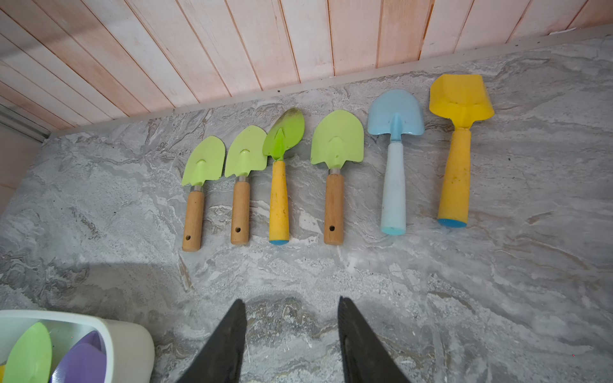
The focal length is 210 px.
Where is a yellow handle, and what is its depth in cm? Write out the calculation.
Location: (456, 182)
Edges: (451, 227), (462, 128)
Apparent size = sqrt((462 - 451)^2 + (227 - 128)^2) = 100 px
Actual size ≈ 10.6 cm
Depth = focal length * actual size / apparent size = 210 * 10.6 / 100 = 22.3 cm
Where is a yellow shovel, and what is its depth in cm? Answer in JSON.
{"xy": [460, 101], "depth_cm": 25.4}
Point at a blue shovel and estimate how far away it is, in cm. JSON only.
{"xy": [394, 113], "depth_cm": 28.2}
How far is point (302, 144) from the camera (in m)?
0.327
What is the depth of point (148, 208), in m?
0.359
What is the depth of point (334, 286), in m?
0.242
